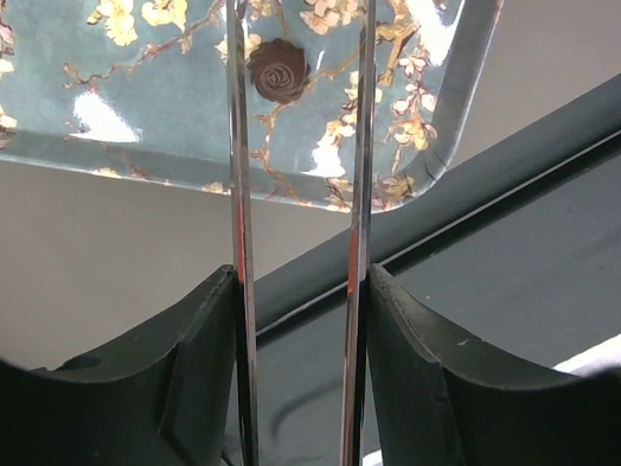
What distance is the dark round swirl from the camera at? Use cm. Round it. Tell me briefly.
21 centimetres or so.

